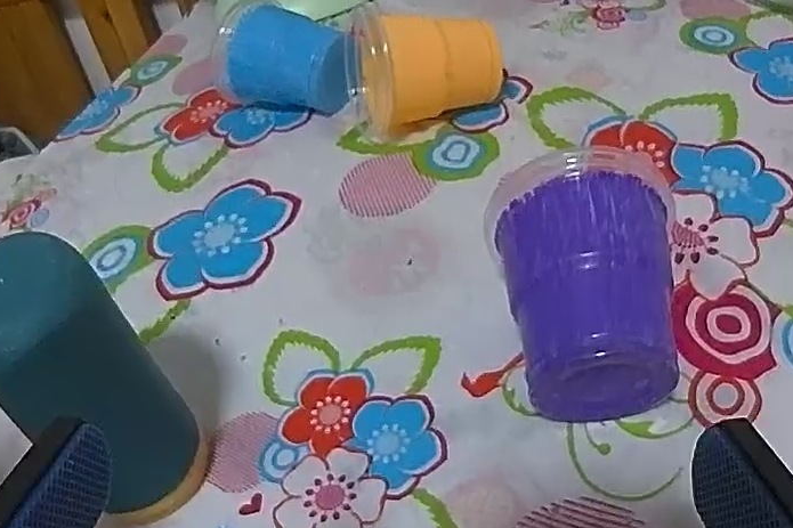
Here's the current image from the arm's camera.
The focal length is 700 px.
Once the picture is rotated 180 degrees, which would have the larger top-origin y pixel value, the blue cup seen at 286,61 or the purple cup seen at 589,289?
The blue cup.
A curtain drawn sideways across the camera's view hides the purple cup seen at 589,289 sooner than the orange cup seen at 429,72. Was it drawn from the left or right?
Right.
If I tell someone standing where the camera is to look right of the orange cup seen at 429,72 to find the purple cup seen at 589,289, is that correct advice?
Yes.
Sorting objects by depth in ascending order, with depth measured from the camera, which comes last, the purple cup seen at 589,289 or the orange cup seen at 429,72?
The orange cup.
